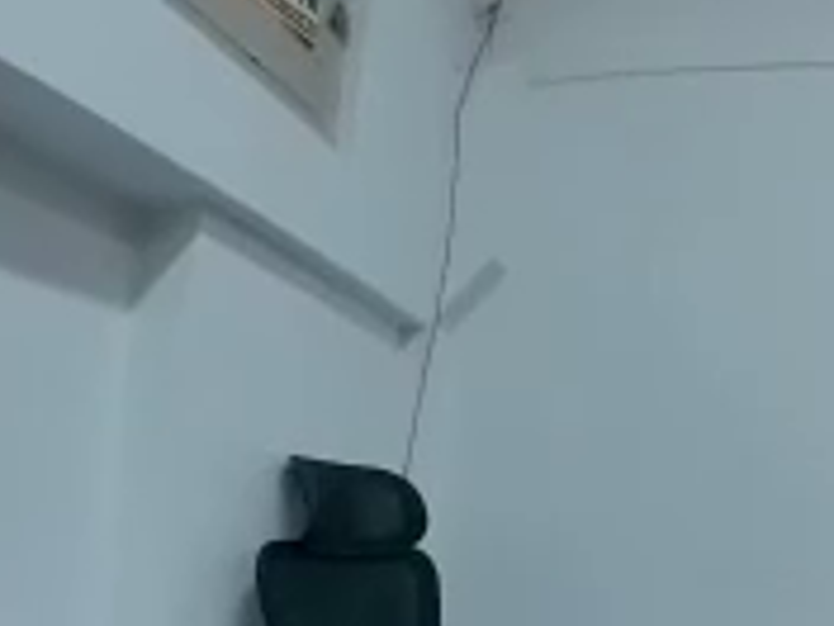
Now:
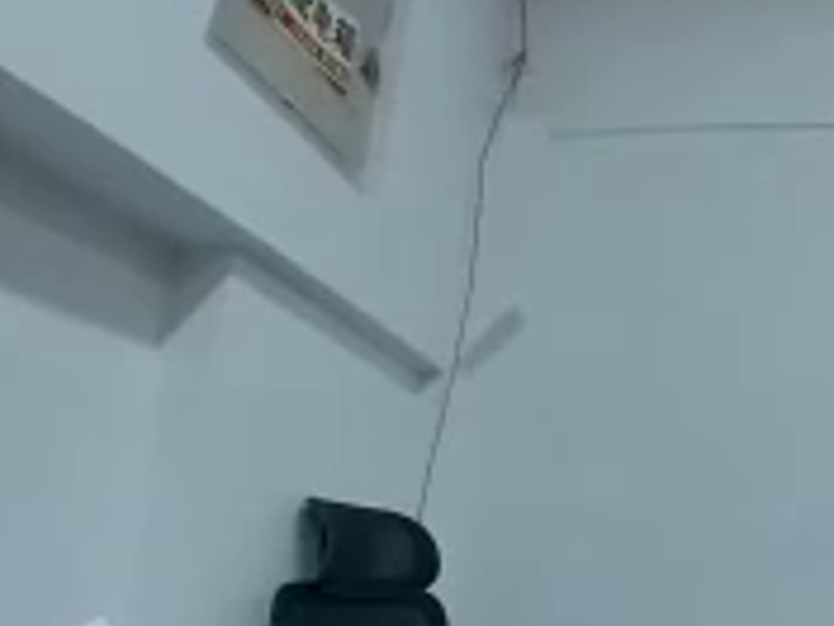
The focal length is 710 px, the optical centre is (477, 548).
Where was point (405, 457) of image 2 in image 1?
[389, 413]
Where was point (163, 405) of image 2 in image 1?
[138, 368]
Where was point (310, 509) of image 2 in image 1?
[292, 467]
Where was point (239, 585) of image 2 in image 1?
[221, 545]
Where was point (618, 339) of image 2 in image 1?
[601, 287]
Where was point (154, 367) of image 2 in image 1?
[125, 330]
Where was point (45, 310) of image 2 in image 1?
[13, 277]
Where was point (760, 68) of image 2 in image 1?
[738, 10]
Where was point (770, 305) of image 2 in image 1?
[754, 249]
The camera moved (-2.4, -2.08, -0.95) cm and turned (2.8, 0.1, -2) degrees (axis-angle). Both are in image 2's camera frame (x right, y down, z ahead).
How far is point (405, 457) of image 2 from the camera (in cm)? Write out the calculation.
Same point in image 1: (389, 413)
Lens distortion: small
Without the rotation = (389, 413) rotated by (-2.8, -0.1, 2) degrees = (393, 446)
Parallax in x = 393 − 405 = -12 px
Pixels from centre = 393 − 477 = -84 px
Depth = (focal length × move right − pixels from centre × move ahead) ÷ parallax = (710 × (-2.4) − (-84) × (-0.95)) ÷ (-12) = (-1704 − 79.8) ÷ (-12) = -1783.8 ÷ (-12) = 148.7 cm
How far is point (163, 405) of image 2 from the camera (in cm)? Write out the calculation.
Same point in image 1: (138, 368)
Lens distortion: too large to triangulate
Estimated depth ≈ 95.9 cm
